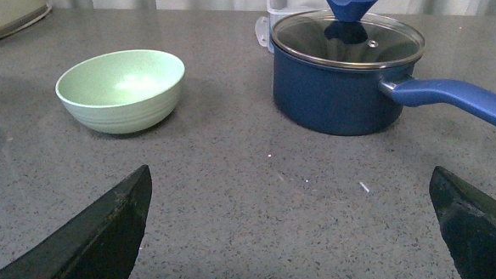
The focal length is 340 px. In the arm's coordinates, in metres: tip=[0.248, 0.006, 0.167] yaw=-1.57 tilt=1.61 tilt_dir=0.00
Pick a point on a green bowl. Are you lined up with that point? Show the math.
Green bowl: at (121, 92)
Spot straight below the gripper: below the image
Offset right in the image ≈ -0.182 m
Offset up in the image ≈ 0.299 m
Image right, in the arm's axes = (cos(yaw), sin(yaw)) = (cos(-1.57), sin(-1.57)) = (0.001, -1.000)
Image up, in the arm's axes = (-sin(yaw), cos(yaw)) = (1.000, 0.001)
Move = offset right × image right + offset up × image up = -0.182 × (0.001, -1.000) + 0.299 × (1.000, 0.001) = (0.299, 0.182) m
Target = tip + move = (0.248, 0.006) + (0.299, 0.182) = (0.547, 0.188) m
Distance to move = √(0.299² + 0.182²) = 0.350 m
Lined up (within 0.02 m)? 0.350 ≥ 0.02, so no
